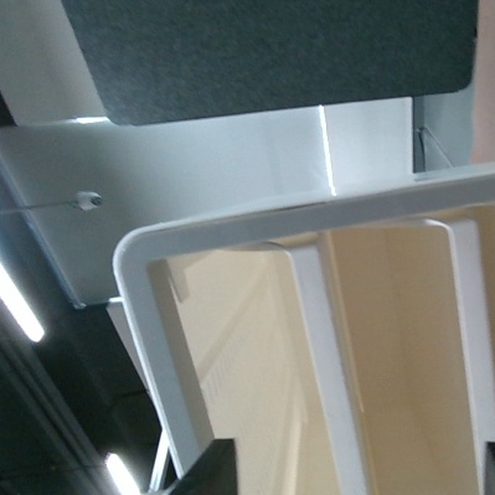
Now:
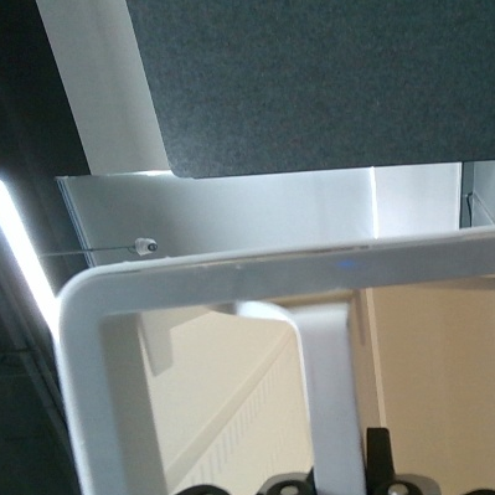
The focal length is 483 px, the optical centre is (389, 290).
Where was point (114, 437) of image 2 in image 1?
[165, 343]
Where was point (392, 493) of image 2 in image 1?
on the gripper
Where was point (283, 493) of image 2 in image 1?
on the gripper
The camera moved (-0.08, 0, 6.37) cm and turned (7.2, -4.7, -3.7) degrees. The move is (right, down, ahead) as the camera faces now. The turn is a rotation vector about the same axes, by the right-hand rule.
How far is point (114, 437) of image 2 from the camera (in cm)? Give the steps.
Same point in image 1: (165, 343)
Lens distortion: small
Without the rotation = (165, 343) rotated by (-7.2, 4.7, 3.7) degrees = (203, 389)
Parallax in x = 203 - 114 = 89 px
Pixels from centre = 203 - 389 = -186 px
Depth = (focal length × move right - pixels from centre × move ahead) / parallax = (483 × (-0.08) - (-186) × 6.37) / 89 = (-38.64 - (-1184.82)) / 89 = 1146.18 / 89 = 12.9 cm
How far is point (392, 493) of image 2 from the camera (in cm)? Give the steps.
Same point in image 1: it moves with the camera, so can't triangulate
Depth by eye ≈ 11.9 cm
